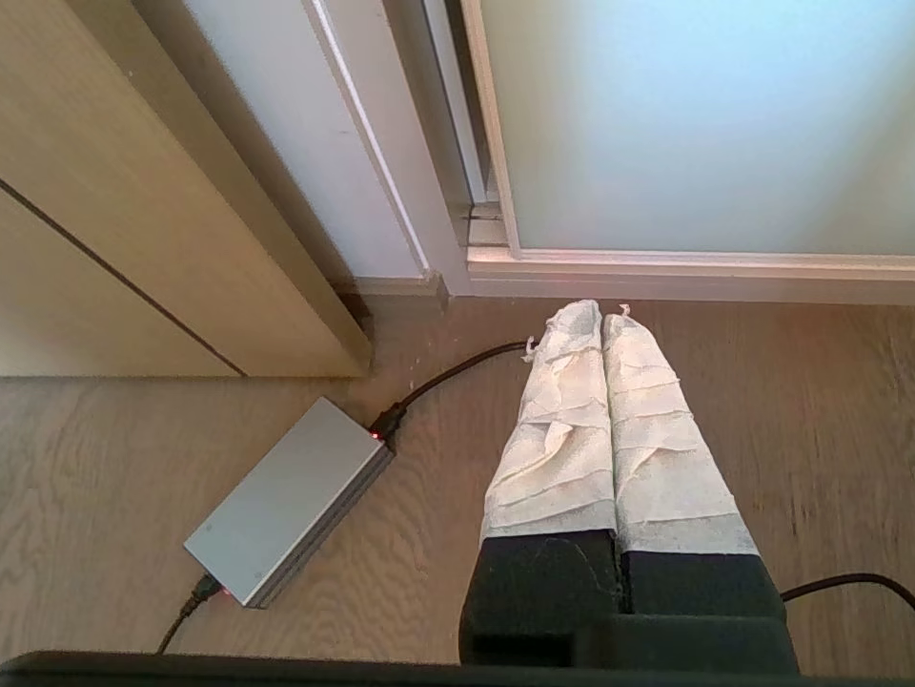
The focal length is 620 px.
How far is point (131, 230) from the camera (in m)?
0.479
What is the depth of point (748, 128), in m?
0.563
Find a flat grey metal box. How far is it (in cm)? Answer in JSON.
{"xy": [292, 500], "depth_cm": 67.0}
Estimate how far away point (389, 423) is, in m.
0.747
